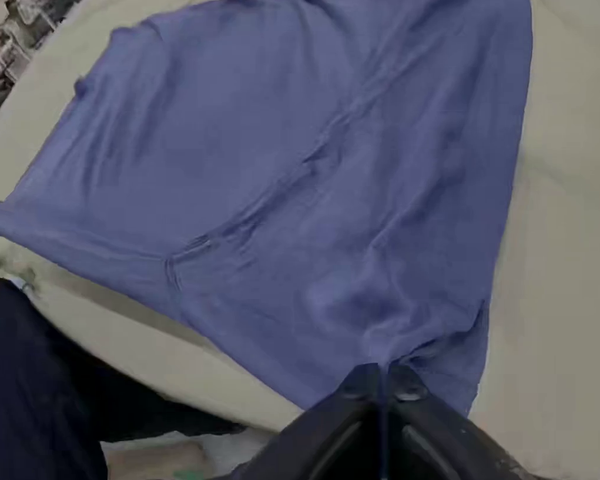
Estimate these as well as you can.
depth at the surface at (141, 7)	471 mm.
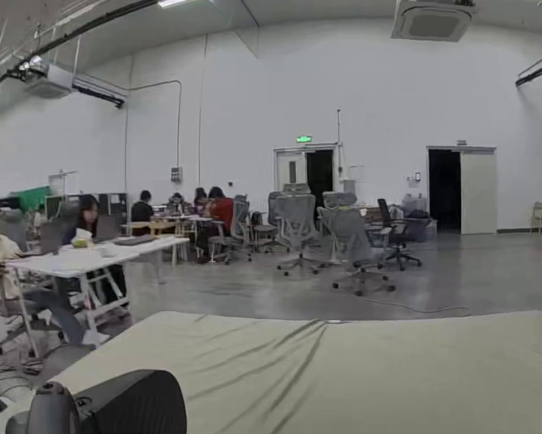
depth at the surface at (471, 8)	2668 mm.
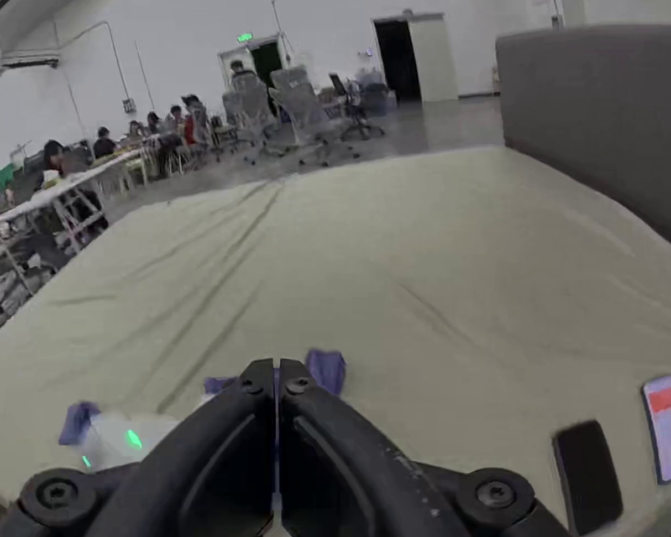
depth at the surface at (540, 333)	461 mm.
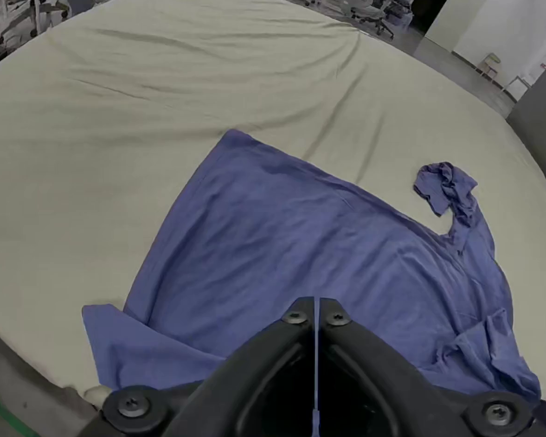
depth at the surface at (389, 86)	628 mm.
